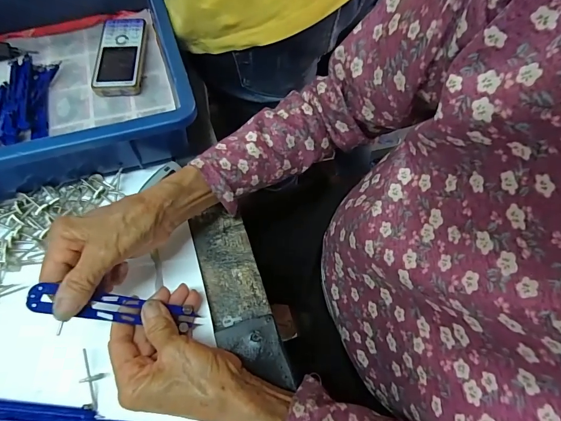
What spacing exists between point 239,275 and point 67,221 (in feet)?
0.505

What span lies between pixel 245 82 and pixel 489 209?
0.984 feet

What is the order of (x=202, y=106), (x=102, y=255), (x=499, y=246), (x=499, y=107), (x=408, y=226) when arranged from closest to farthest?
(x=499, y=107)
(x=499, y=246)
(x=102, y=255)
(x=408, y=226)
(x=202, y=106)

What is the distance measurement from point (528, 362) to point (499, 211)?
0.271 feet

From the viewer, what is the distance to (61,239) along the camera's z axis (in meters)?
0.239

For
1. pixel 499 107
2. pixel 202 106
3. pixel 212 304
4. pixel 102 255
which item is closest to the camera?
pixel 499 107

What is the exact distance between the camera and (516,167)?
0.191 m

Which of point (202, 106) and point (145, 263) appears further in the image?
point (202, 106)

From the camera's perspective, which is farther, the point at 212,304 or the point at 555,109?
the point at 212,304

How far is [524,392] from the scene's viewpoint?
19.9 centimetres

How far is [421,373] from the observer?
0.824 feet

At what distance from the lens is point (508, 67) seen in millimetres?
180

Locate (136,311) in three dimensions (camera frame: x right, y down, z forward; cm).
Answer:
(-11.5, 8.1, 26.7)

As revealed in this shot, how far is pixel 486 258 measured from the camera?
207 mm

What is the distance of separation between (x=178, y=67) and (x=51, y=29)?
277mm

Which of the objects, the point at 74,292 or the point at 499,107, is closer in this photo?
the point at 499,107

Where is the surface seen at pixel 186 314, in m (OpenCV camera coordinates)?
(-0.079, 0.087, 0.281)

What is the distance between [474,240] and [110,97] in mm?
410

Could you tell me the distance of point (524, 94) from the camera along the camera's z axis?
0.550ft

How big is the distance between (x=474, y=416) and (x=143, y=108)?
422 millimetres

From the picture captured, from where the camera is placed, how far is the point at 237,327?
0.294 metres

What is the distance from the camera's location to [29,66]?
0.412 m

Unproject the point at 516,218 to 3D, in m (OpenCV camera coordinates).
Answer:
(0.125, 0.005, 0.193)
